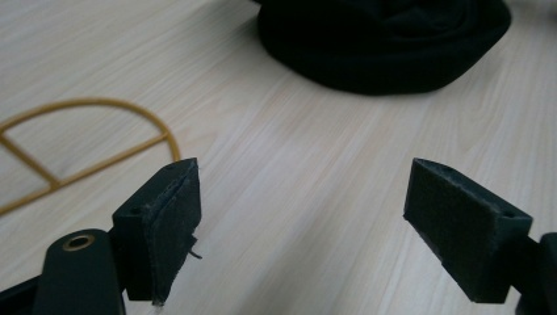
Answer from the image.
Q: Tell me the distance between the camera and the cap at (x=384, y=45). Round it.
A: 23 centimeters
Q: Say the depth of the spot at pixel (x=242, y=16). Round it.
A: 31 centimeters
